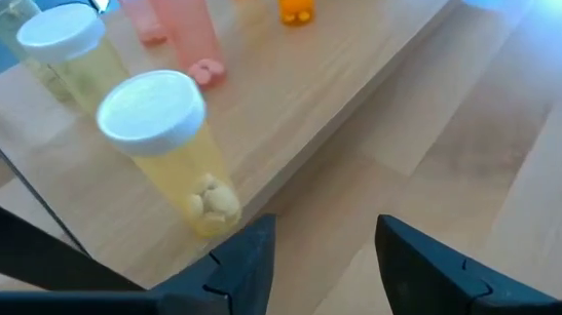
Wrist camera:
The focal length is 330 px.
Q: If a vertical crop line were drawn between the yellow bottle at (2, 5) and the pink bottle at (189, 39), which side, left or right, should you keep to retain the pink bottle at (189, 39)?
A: Right.
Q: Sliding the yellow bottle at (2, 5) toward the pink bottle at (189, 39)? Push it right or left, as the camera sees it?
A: Right.
